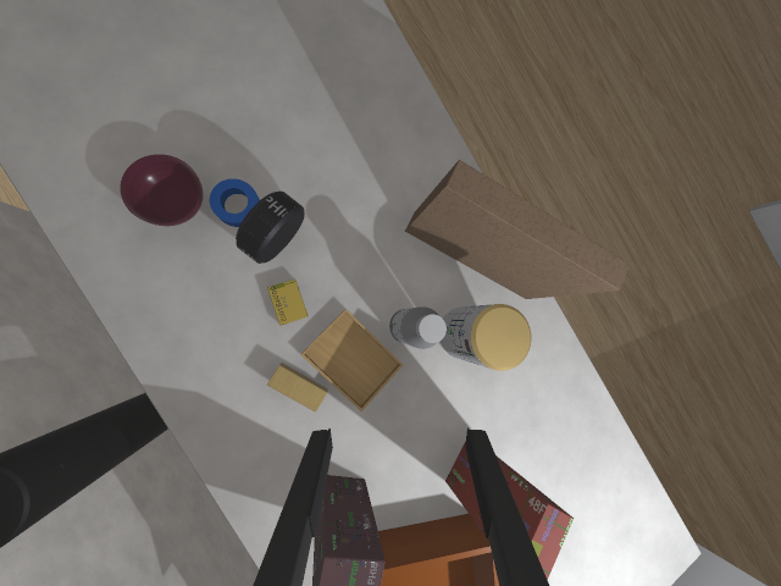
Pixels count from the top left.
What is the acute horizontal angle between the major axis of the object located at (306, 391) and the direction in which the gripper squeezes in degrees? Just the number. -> 32
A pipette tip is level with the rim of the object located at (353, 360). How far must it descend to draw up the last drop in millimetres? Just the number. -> 12
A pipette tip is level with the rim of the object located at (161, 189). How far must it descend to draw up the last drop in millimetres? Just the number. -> 30
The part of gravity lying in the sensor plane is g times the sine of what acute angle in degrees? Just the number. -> 12
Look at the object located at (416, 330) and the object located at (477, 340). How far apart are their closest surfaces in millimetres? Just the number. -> 22
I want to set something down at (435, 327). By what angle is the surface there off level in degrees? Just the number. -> 0
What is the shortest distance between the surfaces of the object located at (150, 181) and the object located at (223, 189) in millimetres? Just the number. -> 7
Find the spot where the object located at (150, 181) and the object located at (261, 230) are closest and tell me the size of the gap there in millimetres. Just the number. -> 64
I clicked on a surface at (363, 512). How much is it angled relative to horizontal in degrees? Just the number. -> 90
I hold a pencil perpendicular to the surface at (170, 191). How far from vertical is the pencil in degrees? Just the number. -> 0
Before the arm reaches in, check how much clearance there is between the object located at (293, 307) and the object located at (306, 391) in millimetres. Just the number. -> 47
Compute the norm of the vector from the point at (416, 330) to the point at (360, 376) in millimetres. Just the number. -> 129
